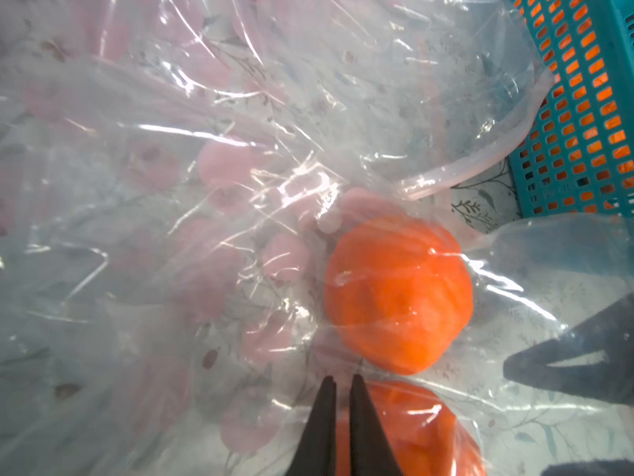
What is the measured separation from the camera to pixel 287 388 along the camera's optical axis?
0.463 ft

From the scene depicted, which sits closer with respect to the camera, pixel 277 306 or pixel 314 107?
pixel 277 306

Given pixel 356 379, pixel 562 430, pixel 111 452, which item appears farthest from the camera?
pixel 562 430

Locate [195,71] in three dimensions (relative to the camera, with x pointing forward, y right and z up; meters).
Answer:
(0.153, -0.065, 0.085)

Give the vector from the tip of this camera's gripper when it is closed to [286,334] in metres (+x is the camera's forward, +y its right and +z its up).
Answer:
(0.051, -0.025, 0.002)

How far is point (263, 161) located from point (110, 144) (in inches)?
2.70

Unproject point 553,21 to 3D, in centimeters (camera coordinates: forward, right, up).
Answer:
(20.2, 19.5, 16.7)

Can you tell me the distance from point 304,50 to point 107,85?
0.115 metres

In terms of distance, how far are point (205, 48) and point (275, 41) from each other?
45 millimetres

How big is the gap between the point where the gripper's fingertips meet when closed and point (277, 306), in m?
0.062

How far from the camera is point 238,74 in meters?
0.162

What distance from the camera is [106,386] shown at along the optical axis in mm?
117

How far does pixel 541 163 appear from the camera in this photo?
0.223m

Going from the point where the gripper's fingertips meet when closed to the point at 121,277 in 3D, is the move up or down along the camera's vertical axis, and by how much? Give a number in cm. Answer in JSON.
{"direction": "up", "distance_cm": 3.4}

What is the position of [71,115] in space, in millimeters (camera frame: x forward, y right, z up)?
(129, -108, 51)

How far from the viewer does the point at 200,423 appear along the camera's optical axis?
12.5 centimetres

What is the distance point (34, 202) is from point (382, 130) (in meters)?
0.192

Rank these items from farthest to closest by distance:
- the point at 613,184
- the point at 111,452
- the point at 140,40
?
1. the point at 613,184
2. the point at 140,40
3. the point at 111,452

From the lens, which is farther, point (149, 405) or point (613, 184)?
point (613, 184)

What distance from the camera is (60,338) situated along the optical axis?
4.50 inches

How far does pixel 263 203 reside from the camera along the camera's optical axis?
153 mm

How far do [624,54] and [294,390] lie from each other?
0.947 feet

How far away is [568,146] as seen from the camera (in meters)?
0.201

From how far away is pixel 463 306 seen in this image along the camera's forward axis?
0.122 m

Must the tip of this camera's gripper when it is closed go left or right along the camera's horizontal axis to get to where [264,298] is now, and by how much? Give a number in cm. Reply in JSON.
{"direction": "left", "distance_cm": 3.6}

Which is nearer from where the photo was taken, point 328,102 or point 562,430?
point 328,102
